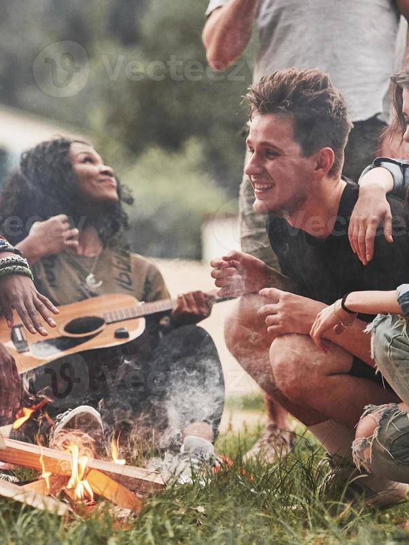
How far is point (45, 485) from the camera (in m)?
3.479
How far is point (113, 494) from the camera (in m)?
3.402
